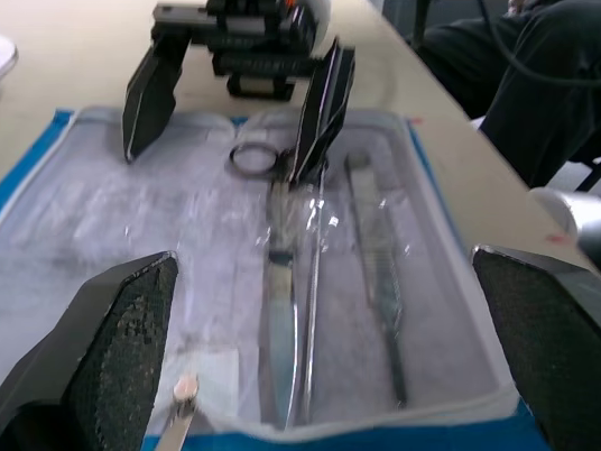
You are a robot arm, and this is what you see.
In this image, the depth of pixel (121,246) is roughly 0.150 m.
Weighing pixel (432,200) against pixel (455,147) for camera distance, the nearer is pixel (432,200).
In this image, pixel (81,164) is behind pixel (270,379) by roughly 0.067 m.
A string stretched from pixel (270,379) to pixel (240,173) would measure 0.094 m.
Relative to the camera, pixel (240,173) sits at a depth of 0.187 m.
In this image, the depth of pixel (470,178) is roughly 0.200 m.
